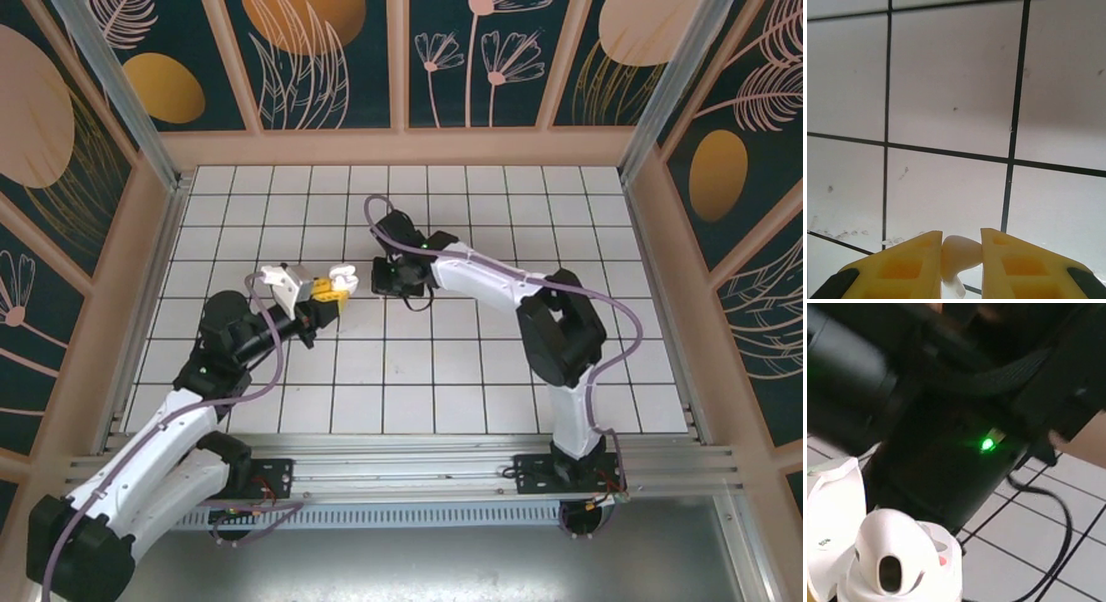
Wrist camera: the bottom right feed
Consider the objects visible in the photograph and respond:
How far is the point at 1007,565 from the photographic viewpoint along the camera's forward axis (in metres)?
0.51

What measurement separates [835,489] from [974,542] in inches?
18.11

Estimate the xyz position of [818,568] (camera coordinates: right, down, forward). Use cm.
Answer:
(-2.3, 1.9, 7.2)

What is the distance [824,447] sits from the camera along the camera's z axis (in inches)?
25.75

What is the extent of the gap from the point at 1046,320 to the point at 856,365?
0.07 metres

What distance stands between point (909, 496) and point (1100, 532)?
1.470 ft

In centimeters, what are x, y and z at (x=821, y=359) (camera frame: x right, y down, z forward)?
(-4.8, -3.3, 16.1)

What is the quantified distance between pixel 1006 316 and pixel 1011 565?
370 millimetres

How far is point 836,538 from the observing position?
77 millimetres

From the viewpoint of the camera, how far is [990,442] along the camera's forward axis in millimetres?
190

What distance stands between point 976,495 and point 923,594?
13.1 centimetres

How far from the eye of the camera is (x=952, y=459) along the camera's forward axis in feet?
0.63

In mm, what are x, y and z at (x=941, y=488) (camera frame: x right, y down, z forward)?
(-7, 15, 196)

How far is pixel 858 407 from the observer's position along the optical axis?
0.17m

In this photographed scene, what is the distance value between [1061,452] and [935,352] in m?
0.64

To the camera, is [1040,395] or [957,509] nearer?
[1040,395]

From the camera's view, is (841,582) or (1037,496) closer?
(841,582)

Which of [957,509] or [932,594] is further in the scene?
[957,509]

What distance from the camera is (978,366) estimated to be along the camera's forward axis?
173mm

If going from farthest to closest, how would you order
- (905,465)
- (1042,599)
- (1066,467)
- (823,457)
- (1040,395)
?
(1066,467)
(823,457)
(1042,599)
(905,465)
(1040,395)

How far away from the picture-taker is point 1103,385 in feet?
0.56

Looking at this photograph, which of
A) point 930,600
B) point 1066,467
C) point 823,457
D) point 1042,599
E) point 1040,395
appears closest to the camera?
point 930,600

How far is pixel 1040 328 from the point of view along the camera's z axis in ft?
0.55
